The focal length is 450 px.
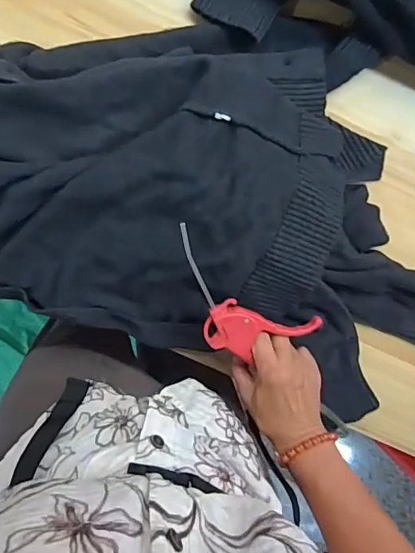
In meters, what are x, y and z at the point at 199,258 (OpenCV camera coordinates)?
(-0.010, -0.023, 0.463)

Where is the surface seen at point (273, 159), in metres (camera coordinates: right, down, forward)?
(0.064, -0.121, 0.450)

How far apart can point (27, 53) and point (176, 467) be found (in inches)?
16.60

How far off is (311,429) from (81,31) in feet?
1.614

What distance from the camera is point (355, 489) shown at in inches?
18.18

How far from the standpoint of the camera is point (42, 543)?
0.791ft

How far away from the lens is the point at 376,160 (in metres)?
0.527

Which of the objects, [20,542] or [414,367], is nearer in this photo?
[20,542]

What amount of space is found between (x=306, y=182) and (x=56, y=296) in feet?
0.990

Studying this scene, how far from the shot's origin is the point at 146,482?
31.5cm

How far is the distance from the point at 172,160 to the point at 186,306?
179 millimetres

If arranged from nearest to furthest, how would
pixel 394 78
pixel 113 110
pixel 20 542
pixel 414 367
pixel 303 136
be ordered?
pixel 20 542 → pixel 113 110 → pixel 303 136 → pixel 394 78 → pixel 414 367

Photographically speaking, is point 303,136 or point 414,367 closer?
point 303,136

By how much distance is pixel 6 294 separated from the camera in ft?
1.654

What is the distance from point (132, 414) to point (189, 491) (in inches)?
3.96

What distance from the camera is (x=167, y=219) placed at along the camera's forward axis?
45.5 cm

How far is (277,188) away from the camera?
18.00 inches

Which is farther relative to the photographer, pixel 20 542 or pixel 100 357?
pixel 100 357

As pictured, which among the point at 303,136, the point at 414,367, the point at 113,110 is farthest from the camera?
the point at 414,367

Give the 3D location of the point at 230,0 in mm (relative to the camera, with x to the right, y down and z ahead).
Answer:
(23, -296, 453)

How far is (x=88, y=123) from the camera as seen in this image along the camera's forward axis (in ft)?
1.385

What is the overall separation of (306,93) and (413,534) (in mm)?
1539

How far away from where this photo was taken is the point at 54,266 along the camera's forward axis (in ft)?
1.583
